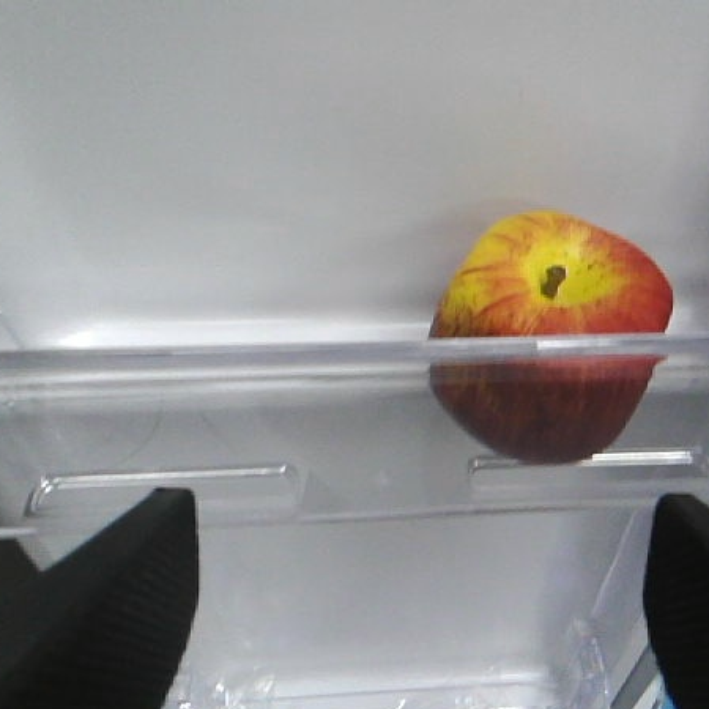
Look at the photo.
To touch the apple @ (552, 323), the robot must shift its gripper 3 centimeters to the right, 1 centimeter up and 9 centimeters forward.
